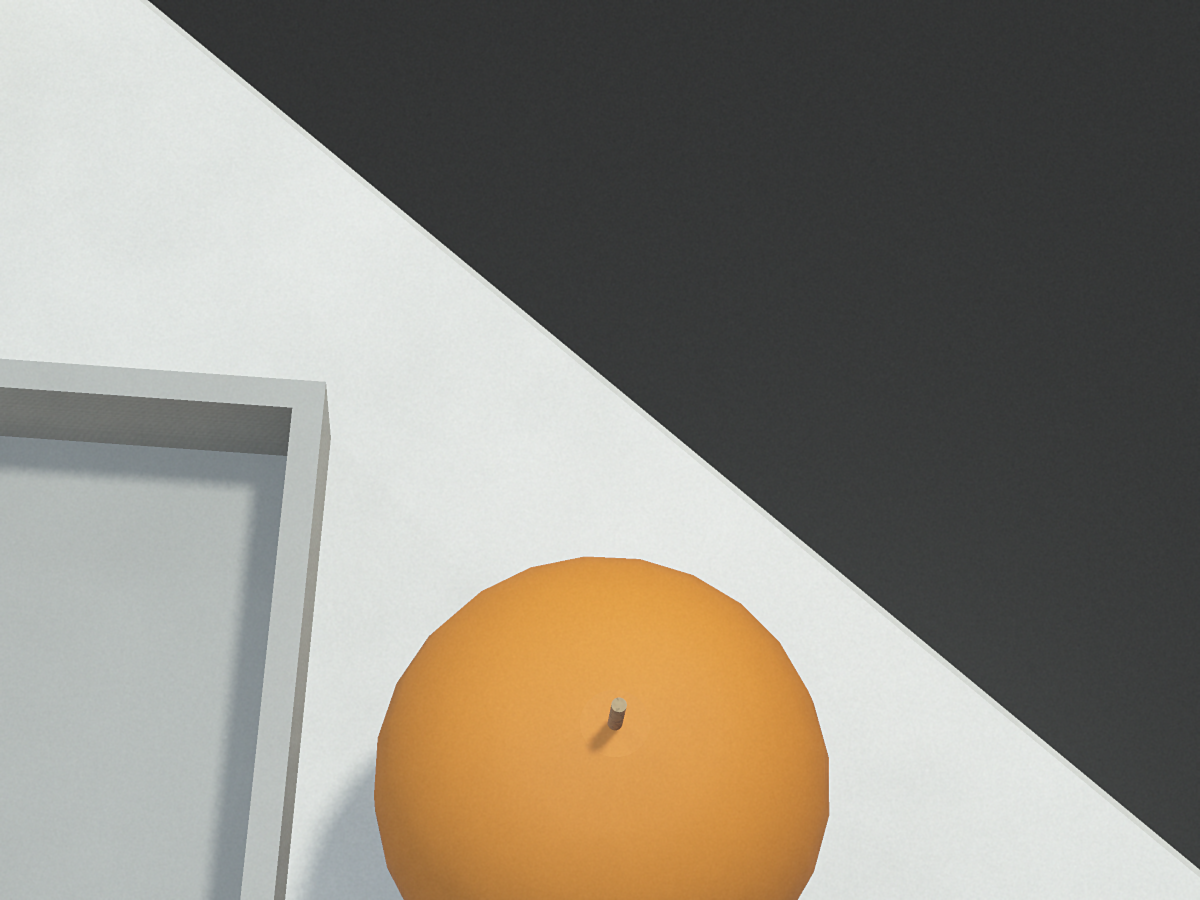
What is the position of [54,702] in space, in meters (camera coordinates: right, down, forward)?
(-0.105, 0.048, 0.507)

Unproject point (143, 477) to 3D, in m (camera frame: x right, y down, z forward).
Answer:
(-0.091, 0.005, 0.526)

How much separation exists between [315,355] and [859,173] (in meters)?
1.042

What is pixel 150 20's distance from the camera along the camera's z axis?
1.870 ft

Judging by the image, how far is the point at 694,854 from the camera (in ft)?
1.430

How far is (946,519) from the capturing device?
4.826ft

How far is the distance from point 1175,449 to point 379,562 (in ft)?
3.408

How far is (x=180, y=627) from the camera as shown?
514 millimetres

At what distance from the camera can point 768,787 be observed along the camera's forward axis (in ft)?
1.456

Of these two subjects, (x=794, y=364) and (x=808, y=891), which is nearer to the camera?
(x=808, y=891)

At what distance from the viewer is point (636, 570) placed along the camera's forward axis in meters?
0.462

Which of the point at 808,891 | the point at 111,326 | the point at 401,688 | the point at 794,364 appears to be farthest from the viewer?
the point at 794,364

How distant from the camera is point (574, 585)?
456 millimetres

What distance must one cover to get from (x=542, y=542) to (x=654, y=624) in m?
0.084

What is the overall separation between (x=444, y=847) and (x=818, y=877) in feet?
0.309

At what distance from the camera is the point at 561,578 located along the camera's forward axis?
459 millimetres

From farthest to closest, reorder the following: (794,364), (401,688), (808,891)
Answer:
(794,364), (808,891), (401,688)

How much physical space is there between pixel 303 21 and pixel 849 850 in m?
1.135

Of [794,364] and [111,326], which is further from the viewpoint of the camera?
[794,364]

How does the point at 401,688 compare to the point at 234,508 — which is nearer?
the point at 401,688

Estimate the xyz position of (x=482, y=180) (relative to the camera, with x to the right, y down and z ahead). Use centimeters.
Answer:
(-6.8, -15.6, 153.6)

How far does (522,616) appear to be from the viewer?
1.480 feet

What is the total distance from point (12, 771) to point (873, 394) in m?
1.036
